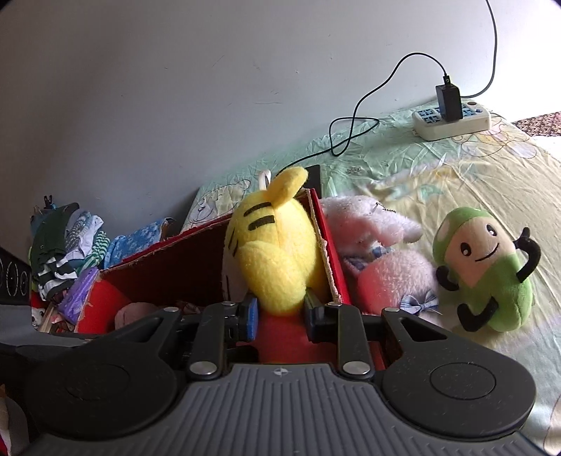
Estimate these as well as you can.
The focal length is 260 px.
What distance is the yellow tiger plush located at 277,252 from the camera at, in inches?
4.9
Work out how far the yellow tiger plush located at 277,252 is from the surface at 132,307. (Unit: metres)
0.216
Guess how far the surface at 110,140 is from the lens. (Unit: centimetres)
58.2
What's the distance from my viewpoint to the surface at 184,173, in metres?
0.666
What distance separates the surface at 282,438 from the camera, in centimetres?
3.7
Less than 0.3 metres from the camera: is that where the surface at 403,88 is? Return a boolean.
False
